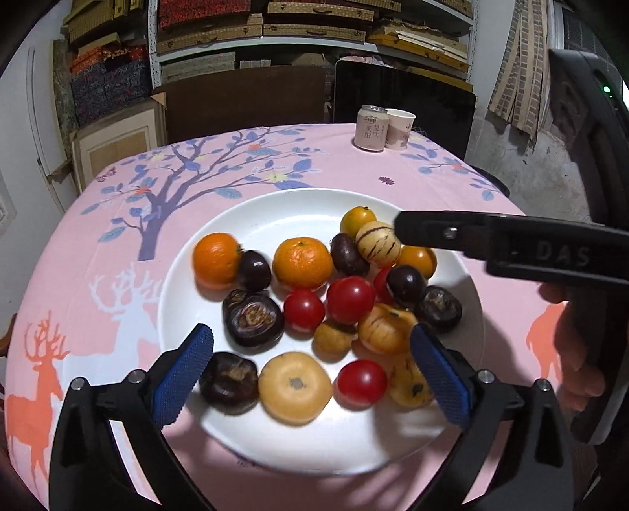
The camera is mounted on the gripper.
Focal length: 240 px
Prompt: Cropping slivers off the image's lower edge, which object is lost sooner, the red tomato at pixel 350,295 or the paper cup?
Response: the red tomato

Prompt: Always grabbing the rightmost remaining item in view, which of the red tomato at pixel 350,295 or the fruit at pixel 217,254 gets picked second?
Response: the fruit

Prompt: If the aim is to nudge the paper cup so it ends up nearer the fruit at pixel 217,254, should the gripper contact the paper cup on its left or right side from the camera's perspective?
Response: right

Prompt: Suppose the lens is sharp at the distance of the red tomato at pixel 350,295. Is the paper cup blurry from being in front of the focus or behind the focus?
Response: behind the focus

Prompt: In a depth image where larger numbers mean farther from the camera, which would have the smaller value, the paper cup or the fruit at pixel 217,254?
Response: the fruit

